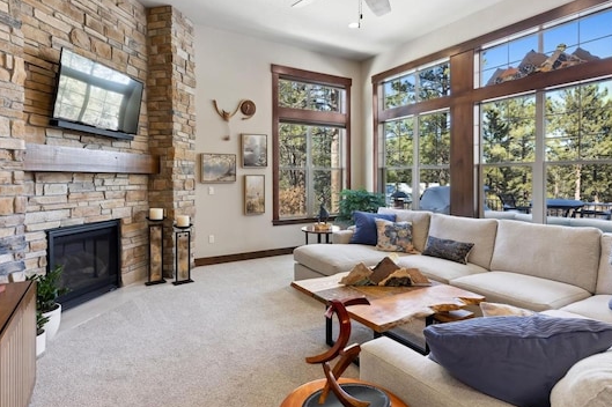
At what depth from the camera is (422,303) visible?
2.36 m

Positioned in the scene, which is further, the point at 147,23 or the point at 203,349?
the point at 147,23

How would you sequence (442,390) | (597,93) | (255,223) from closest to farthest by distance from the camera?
(442,390)
(597,93)
(255,223)

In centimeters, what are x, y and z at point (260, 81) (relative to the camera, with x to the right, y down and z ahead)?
(-71, -191, 545)

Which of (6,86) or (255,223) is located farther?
(255,223)

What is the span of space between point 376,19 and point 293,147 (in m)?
2.31

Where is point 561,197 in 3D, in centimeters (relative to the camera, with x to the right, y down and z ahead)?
(286, -8, 411)

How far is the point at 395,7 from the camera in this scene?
4396 mm

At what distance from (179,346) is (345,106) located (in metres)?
5.02

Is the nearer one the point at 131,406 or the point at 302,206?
the point at 131,406

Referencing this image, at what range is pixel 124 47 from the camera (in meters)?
3.95

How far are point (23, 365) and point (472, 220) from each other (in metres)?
3.84

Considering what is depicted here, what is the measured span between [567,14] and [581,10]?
0.12m

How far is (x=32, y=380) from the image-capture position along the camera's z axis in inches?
78.6

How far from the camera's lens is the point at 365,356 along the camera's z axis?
4.55ft

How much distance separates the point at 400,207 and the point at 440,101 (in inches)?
71.3

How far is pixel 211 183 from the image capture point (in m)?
5.09

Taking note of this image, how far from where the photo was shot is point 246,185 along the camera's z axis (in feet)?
17.7

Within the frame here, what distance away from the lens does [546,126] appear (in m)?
4.15

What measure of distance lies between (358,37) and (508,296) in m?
4.27

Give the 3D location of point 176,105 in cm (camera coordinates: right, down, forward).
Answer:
(-165, -125, 441)

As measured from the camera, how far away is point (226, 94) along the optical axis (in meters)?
5.14

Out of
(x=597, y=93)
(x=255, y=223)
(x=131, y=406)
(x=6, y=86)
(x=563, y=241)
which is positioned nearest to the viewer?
(x=131, y=406)
